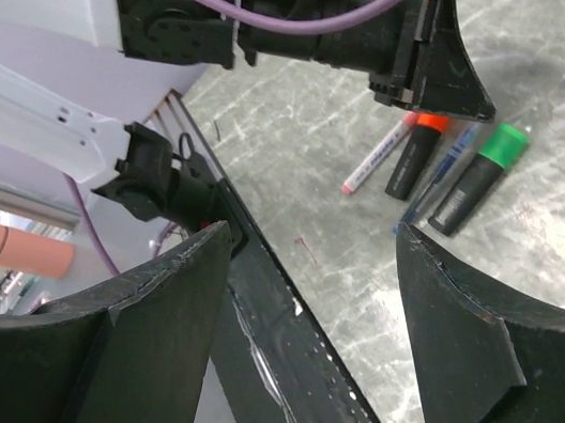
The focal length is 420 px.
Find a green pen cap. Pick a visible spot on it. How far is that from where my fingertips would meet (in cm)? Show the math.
Where the fingertips would meet: pixel (310, 234), depth ≈ 14.9 cm
Green pen cap: pixel (506, 143), depth ≈ 34.2 cm
Ahead = object depth − fingertip depth = 34.2 − 14.9 = 19.3 cm
Right of the fingertips ≈ 15.3 cm
Down from the fingertips ≈ -5.0 cm
Total distance = √(ahead² + right² + down²) = √(19.3² + 15.3² + (-5.0)²) = 25.1 cm
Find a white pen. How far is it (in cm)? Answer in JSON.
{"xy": [378, 154], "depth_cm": 42.4}
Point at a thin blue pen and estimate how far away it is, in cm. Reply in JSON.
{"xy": [421, 204], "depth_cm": 38.2}
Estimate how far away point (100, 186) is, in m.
0.429
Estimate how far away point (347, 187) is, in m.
0.428
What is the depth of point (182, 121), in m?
0.688
